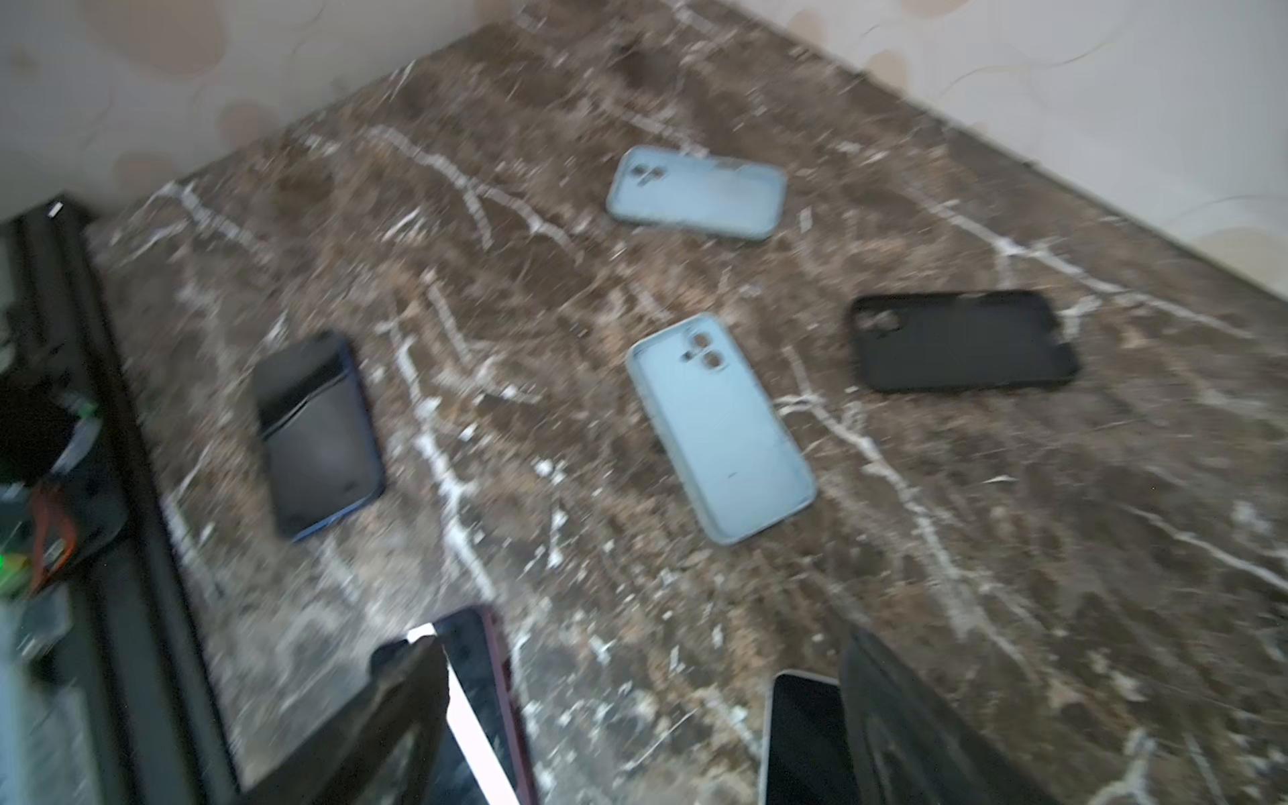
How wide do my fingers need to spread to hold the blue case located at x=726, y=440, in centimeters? 8.0 centimeters
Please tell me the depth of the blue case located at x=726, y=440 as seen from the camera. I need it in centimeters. 30.6 centimeters
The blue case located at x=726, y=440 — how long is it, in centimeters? 15.1 centimeters
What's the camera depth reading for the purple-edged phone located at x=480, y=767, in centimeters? 23.6 centimeters
